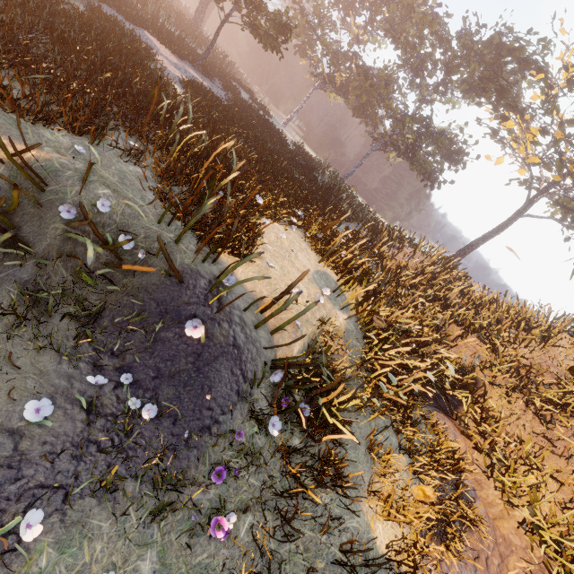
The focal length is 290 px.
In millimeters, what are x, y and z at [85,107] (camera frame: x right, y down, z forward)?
(-3705, -3309, 5281)

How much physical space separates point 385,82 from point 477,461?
28.6 metres

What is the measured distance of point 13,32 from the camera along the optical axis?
5.47 metres

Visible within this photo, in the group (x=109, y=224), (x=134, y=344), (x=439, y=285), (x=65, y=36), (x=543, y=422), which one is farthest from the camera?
(x=439, y=285)

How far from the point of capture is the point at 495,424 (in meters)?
9.09

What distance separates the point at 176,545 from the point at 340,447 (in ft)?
10.1

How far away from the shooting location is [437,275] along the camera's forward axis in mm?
14117

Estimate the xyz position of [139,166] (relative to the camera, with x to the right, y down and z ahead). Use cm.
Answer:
(-275, -224, 534)

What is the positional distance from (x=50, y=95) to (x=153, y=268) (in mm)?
3309

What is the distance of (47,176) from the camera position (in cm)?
414

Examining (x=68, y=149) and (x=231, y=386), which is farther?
(x=68, y=149)

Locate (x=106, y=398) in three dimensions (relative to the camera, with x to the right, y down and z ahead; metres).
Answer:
(-2.29, 1.41, 3.63)

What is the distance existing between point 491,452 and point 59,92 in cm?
1341

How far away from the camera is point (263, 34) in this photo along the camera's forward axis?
666 inches

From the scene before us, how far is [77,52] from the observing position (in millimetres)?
6664

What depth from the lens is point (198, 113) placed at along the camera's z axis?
989cm

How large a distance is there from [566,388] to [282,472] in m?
11.5

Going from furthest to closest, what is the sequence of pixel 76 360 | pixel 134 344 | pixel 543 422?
pixel 543 422 → pixel 134 344 → pixel 76 360

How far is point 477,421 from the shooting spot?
924 cm

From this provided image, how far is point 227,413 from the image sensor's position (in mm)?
4051

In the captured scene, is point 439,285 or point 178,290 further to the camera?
point 439,285

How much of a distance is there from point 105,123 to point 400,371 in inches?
340

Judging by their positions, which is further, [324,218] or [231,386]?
[324,218]
